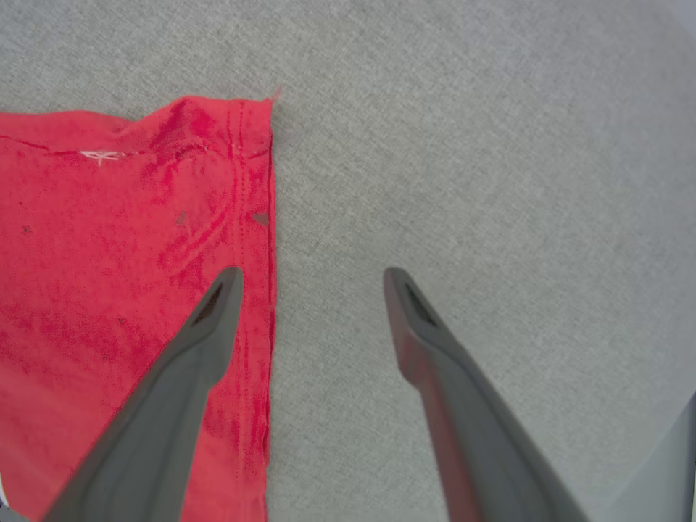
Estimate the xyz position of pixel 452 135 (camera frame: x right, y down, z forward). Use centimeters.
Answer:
(5.5, -6.7, 19.5)

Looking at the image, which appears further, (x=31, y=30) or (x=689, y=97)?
(x=689, y=97)

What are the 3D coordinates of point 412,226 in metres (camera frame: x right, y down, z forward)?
(0.034, -0.019, 0.197)

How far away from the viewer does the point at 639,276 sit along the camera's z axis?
0.246 metres

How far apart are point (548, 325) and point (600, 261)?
5.1cm

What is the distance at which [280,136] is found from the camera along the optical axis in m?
0.172

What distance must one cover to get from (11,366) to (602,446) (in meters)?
0.372

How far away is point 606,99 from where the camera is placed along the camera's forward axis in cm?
22.1

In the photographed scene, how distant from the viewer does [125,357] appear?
17.0 centimetres

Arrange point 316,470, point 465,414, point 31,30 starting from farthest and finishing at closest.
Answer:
point 316,470 > point 31,30 > point 465,414

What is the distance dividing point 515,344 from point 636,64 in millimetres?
185

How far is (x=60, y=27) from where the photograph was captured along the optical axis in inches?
5.53

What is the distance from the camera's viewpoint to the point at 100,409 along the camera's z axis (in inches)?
6.67

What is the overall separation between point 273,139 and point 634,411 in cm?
30.7

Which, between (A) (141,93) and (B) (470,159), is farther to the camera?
(B) (470,159)

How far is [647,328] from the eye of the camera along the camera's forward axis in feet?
0.841

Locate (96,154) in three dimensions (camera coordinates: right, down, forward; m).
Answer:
(-0.117, -0.050, 0.151)

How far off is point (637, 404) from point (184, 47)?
36.3 cm

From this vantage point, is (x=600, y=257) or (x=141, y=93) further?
(x=600, y=257)

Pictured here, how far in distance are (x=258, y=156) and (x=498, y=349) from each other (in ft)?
0.586

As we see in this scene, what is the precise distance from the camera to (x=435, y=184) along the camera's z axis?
197 mm

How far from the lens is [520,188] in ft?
0.693

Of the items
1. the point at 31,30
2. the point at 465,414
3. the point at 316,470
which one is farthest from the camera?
the point at 316,470
